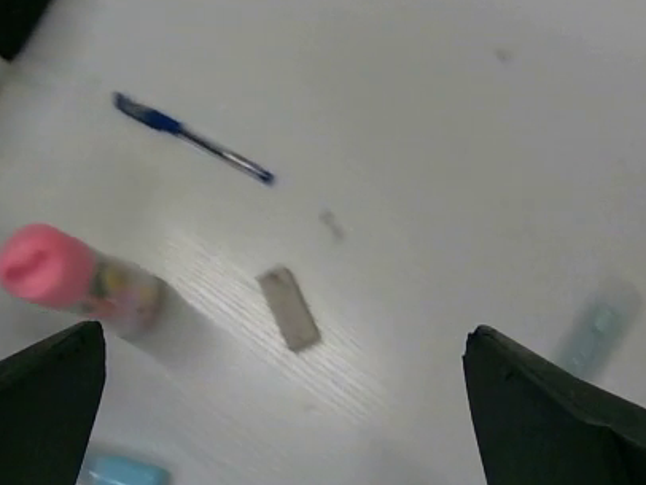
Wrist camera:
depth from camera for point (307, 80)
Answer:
~0.462 m.
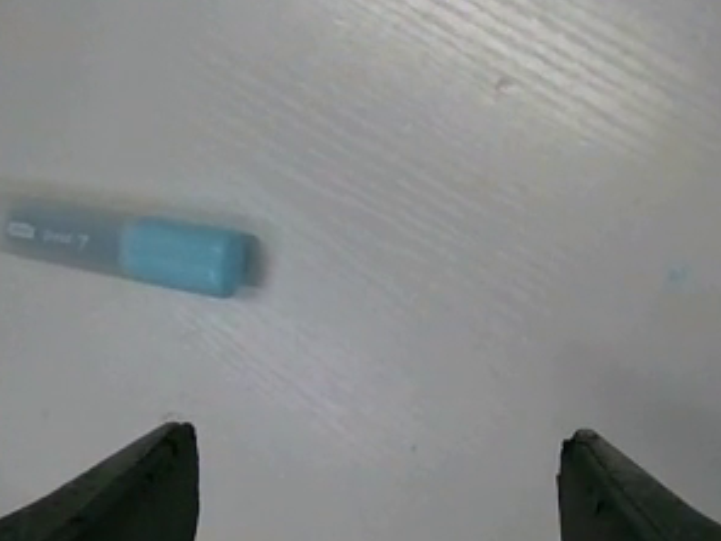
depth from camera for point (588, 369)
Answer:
~0.299 m.
